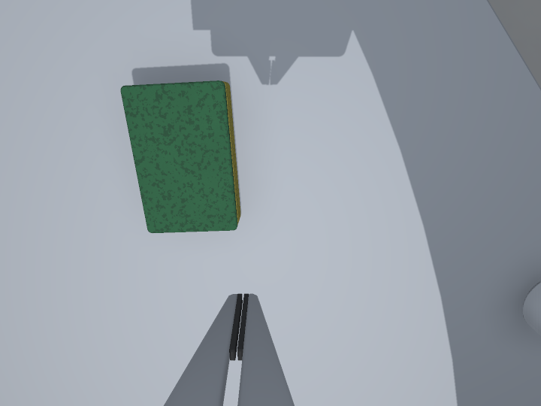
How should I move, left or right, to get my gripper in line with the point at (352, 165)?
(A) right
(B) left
(A) right
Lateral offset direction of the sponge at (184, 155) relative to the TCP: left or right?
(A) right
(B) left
(B) left
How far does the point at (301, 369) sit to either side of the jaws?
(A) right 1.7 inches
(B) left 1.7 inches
(A) right 1.7 inches
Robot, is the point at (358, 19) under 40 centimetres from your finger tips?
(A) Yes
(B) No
(A) Yes
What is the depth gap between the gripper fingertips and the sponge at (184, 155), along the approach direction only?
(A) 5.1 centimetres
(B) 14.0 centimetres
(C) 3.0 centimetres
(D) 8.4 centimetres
(B) 14.0 centimetres
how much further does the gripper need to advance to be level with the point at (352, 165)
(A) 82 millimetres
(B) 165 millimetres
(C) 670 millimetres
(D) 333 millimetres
(B) 165 millimetres
